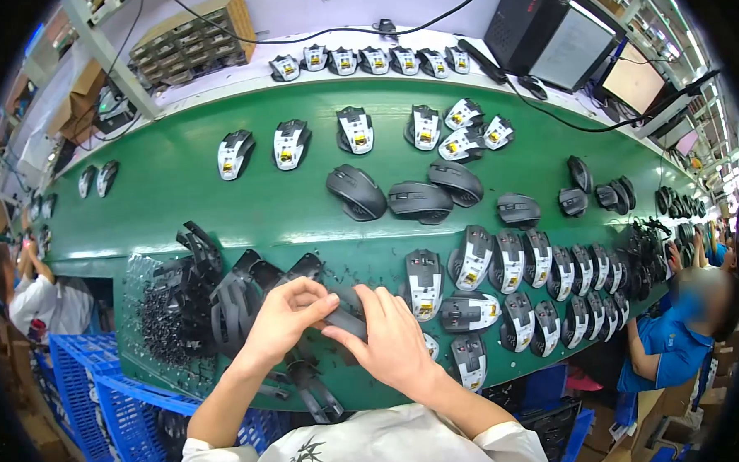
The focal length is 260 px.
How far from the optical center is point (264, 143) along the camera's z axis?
55.3cm

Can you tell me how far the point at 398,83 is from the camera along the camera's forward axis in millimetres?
570

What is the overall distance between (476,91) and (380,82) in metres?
0.27

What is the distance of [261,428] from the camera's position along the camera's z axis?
0.41 m

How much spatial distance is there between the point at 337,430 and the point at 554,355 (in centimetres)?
46.1

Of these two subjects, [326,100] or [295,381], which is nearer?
[295,381]

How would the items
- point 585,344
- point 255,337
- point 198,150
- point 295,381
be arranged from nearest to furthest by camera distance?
point 255,337 → point 295,381 → point 585,344 → point 198,150

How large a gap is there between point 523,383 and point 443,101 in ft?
4.16

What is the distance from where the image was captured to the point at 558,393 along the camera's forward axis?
2.502ft

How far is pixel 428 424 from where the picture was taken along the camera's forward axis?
0.901ft

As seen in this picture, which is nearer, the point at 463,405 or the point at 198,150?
the point at 463,405

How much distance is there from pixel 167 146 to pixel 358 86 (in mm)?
565

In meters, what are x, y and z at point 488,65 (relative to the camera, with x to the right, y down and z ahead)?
(0.332, -0.470, 0.548)

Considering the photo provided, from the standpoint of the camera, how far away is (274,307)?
0.879 feet

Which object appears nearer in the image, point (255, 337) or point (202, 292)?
point (255, 337)

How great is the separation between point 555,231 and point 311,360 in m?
0.57

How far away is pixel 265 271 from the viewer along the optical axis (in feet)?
1.26

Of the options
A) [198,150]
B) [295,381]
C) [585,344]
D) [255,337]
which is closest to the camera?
[255,337]

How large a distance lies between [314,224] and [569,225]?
0.58 m

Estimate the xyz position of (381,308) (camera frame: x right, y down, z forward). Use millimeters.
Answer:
(14, 87, 277)

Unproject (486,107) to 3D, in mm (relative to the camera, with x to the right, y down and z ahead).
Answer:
(317, -339, 582)

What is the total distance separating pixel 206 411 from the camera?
22.4cm

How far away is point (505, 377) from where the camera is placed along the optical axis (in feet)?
1.26
